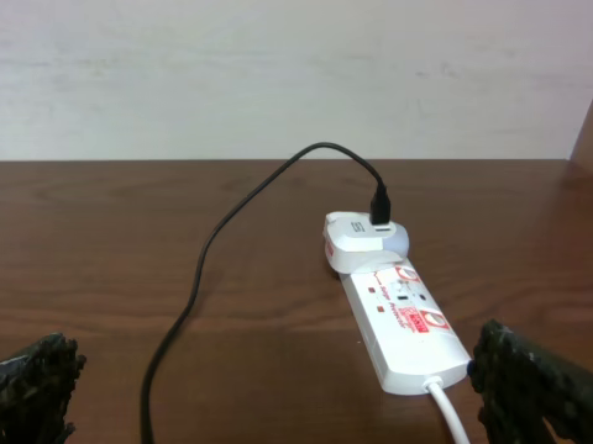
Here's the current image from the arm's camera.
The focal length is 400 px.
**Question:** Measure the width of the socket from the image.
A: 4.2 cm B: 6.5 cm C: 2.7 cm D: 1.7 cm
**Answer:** B

